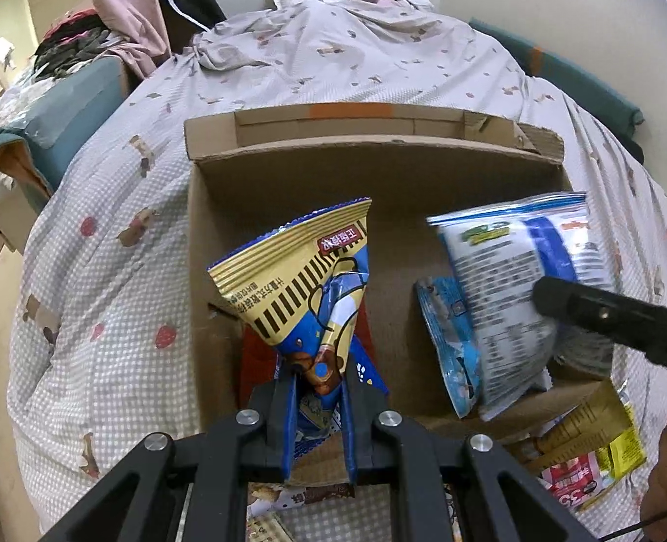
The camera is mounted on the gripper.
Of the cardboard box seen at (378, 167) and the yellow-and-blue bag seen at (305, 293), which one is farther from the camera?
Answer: The cardboard box
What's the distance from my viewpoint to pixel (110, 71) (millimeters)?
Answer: ~409 mm
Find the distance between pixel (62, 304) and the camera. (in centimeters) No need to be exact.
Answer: ~24 cm
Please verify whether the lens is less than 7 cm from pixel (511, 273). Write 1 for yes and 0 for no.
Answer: 0
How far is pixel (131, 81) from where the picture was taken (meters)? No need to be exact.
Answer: ~0.54 m
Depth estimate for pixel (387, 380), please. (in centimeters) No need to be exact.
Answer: ~23 cm
